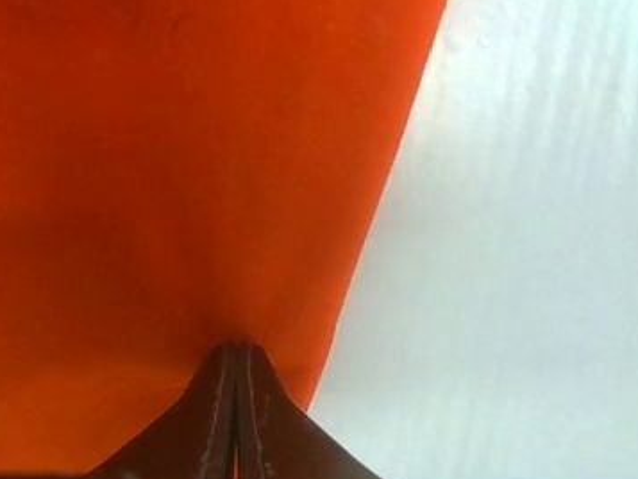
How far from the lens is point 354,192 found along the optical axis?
14.3 cm

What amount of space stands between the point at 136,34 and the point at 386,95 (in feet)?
0.16

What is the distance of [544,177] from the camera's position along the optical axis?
15.8cm

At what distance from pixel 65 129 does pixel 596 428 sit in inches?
5.68

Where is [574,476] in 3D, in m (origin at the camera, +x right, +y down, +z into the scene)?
(0.065, 0.061, 0.182)

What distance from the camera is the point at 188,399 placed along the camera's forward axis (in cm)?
10.6

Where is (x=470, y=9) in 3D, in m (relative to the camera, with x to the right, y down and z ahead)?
(0.029, -0.045, 0.145)

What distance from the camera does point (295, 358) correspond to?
0.490 ft

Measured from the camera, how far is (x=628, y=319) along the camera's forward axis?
0.564 feet

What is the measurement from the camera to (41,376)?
0.14 metres

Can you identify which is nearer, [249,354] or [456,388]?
[249,354]

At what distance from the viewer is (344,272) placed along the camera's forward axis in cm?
14.8

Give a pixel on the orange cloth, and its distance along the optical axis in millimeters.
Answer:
(58, 117), 128 millimeters

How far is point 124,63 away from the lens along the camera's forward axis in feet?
0.42

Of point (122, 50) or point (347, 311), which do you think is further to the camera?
point (347, 311)

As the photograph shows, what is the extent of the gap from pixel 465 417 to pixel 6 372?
107 millimetres

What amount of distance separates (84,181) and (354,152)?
53 mm

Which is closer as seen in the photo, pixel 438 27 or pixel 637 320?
pixel 438 27
